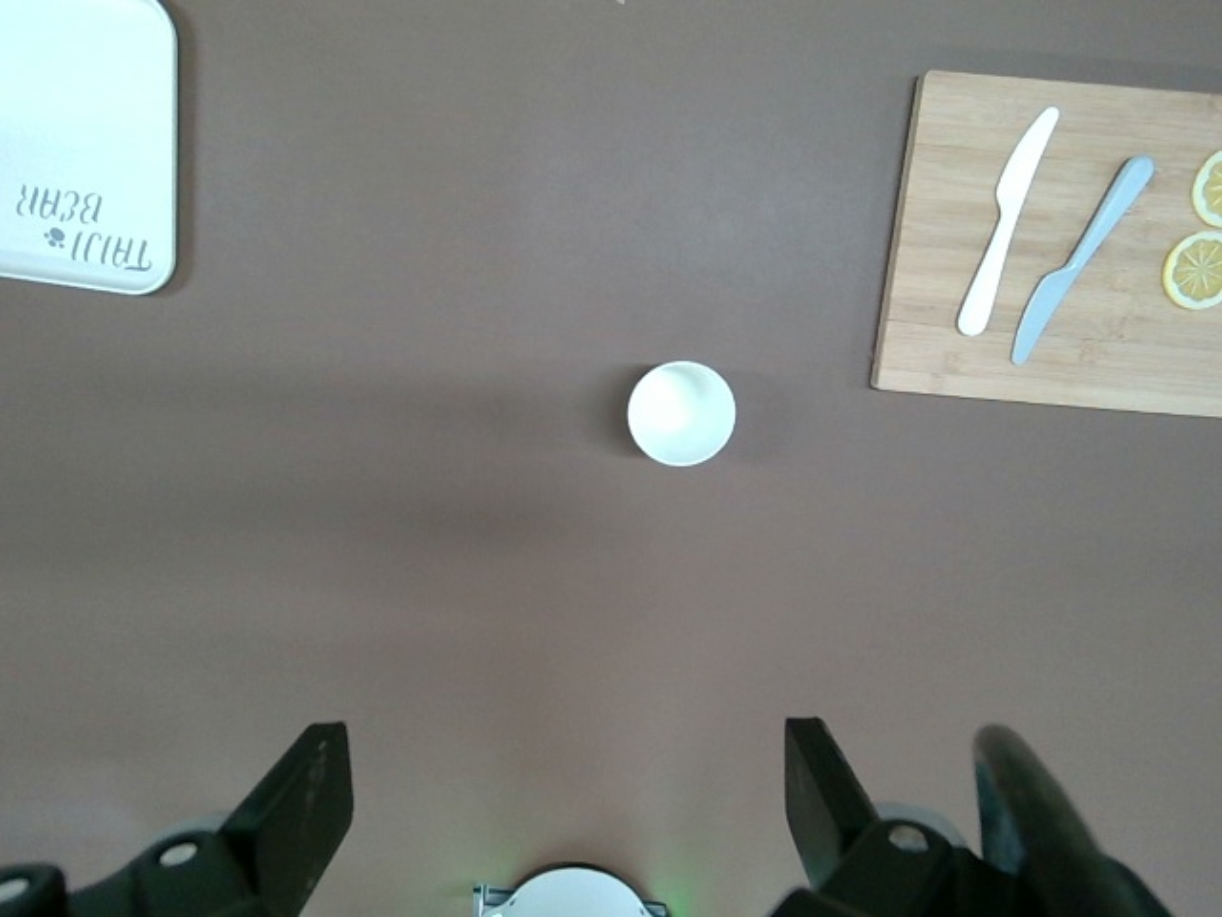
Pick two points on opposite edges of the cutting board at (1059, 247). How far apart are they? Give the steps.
Actual size ≈ 23.9 cm
Opposite edges: (1046, 402), (1073, 84)
Size in the image = sqrt((1073 - 1046)^2 + (402 - 84)^2) = 319 px
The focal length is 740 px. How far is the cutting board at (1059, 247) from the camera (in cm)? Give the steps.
Depth = focal length * actual size / size in the image = 740 * 23.9 / 319 = 55.4 cm
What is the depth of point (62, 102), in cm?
55.1
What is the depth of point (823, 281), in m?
0.587
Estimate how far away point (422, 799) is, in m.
0.687
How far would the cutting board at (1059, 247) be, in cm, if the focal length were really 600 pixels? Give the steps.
Depth = focal length * actual size / size in the image = 600 * 23.9 / 319 = 45.0 cm
